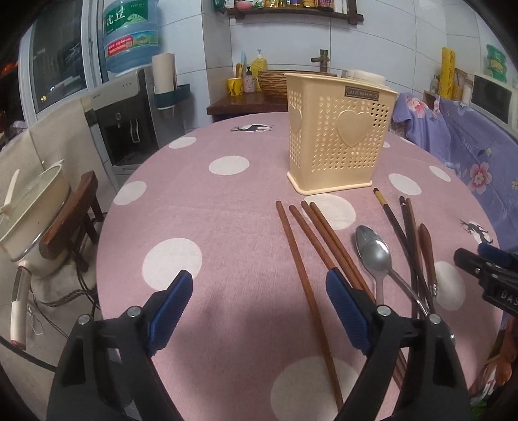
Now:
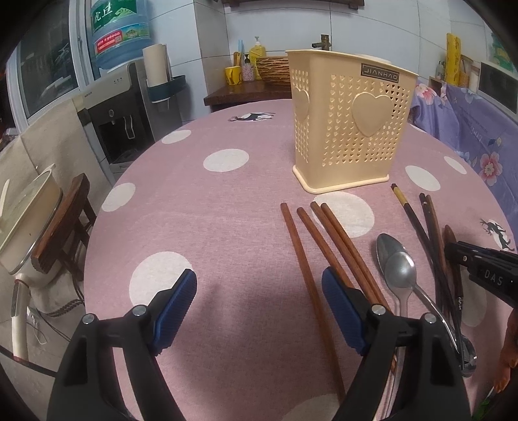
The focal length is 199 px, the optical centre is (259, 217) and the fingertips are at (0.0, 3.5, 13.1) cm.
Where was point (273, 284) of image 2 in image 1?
[268, 263]
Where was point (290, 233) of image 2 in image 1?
[283, 224]
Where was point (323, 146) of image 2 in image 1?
[312, 155]
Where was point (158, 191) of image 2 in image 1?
[168, 189]
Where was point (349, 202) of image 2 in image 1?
[334, 202]
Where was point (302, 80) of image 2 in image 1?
[297, 99]
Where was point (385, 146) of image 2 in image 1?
[367, 155]
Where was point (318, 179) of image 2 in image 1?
[308, 183]
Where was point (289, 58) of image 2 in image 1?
[287, 80]
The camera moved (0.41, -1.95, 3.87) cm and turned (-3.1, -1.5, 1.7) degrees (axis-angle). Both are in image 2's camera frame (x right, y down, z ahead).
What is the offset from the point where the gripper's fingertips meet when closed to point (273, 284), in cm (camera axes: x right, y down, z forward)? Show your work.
In image 1: (268, 263)
Lens distortion: small
Without the rotation = (268, 263) rotated by (3.1, 1.5, -1.7) degrees = (274, 251)
Shift in y = 251 - 284 = -33 px
Pixels from centre = 251 - 217 = 34 px
Depth = (focal length * move down - pixels from centre * move ahead) / shift = (199 * (-1.95) - 34 * 3.87) / (-33) = (-388.05 - 131.58) / (-33) = -519.63 / (-33) = 15.7 cm
Right of the camera ≈ 1.2 cm
Down from the camera ≈ 5.6 cm
Offset = (right, down, depth) - fingertips = (1.2, 5.6, 15.7) - (0.0, 3.5, 13.1) = (1.2, 2.1, 2.6) cm
Would closing now pinch that exact spot? no
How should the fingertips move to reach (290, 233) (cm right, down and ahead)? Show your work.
In image 1: (283, 224)
Lens distortion: small
Without the rotation = (283, 224) rotated by (3.1, 1.5, -1.7) degrees = (288, 212)
Shift in y = 212 - 233 = -21 px
Pixels from centre = 212 - 217 = -5 px
Depth = (focal length * move down - pixels from centre * move ahead) / shift = (199 * (-1.95) - (-5) * 3.87) / (-21) = (-388.05 - (-19.35)) / (-21) = -368.7 / (-21) = 17.6 cm
Right of the camera = (x - centre x) * depth / focal length = (290 - 259) * 17.6 / 199 = 2.7 cm
Down from the camera = (y - centre y) * depth / focal length = (233 - 217) * 17.6 / 199 = 1.4 cm
Offset = (right, down, depth) - fingertips = (2.7, 1.4, 17.6) - (0.0, 3.5, 13.1) = (2.7, -2.1, 4.5) cm
Would closing now pinch that exact spot? no
